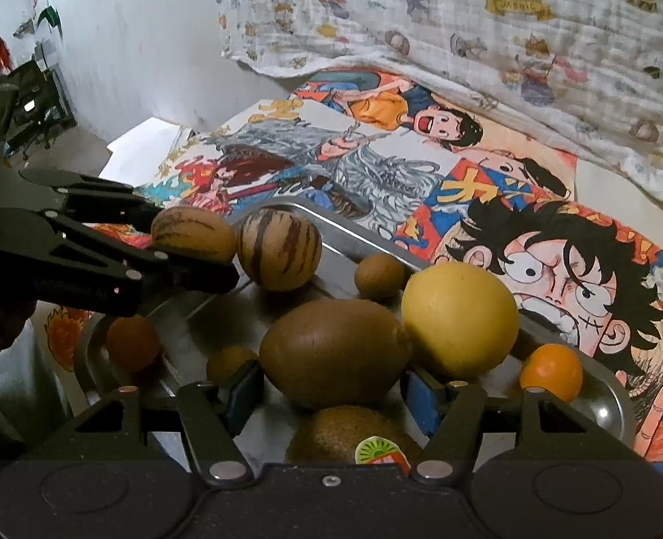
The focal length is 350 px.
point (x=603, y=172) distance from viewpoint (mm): 289
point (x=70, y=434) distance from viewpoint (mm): 55
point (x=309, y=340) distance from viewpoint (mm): 122
